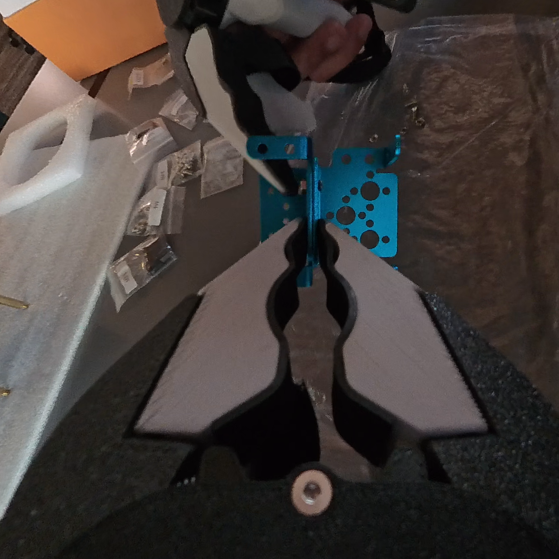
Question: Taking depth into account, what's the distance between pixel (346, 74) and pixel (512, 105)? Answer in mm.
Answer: 112mm

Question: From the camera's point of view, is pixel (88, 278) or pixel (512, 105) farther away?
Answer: pixel (88, 278)

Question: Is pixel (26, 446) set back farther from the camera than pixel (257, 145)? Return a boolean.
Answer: true

